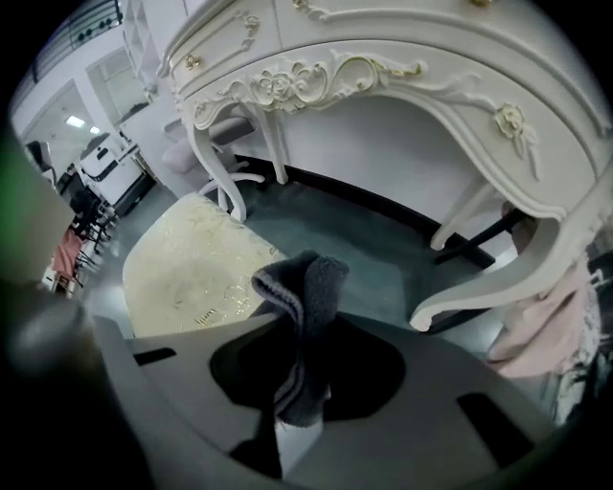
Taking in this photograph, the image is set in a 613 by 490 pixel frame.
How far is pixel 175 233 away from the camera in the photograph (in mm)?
182

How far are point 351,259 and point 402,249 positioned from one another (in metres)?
0.25

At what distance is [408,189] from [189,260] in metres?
0.73

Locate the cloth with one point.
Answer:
[305, 288]

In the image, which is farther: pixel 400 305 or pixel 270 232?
pixel 270 232

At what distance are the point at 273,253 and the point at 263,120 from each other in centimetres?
72.0

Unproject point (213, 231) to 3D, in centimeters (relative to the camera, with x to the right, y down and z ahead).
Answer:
(-13.3, -1.4, 17.8)

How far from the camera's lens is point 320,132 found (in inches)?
21.89

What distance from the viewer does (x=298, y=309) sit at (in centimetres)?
8.7

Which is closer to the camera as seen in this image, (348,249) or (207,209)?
(207,209)

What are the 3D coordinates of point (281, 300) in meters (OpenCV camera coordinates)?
(-0.019, 0.040, 0.091)

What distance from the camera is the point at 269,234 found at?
71.1 centimetres

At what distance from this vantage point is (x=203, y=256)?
156 mm

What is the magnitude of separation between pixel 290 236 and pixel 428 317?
0.64 metres

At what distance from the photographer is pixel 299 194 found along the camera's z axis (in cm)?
84.0

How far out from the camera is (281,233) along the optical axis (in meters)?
0.71

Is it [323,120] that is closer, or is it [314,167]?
[323,120]

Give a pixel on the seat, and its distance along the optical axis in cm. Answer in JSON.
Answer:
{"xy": [192, 268], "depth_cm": 14.8}

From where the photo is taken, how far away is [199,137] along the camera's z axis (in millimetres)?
356
